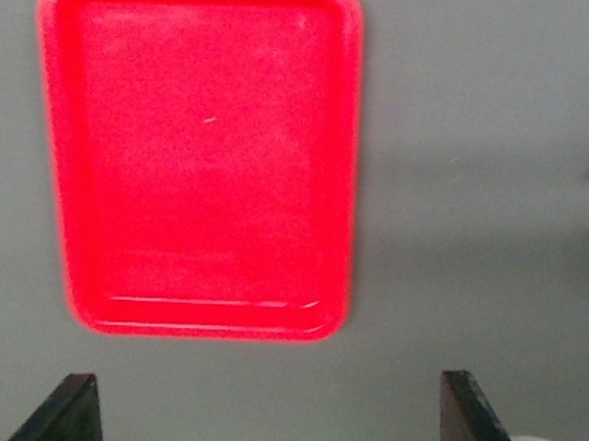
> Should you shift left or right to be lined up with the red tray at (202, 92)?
Left.
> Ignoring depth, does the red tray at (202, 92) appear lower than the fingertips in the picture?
No.
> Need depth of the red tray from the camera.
51.8 centimeters.
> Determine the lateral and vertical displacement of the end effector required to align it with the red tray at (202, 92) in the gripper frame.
Left: 8.5 centimeters; up: 11.7 centimeters.
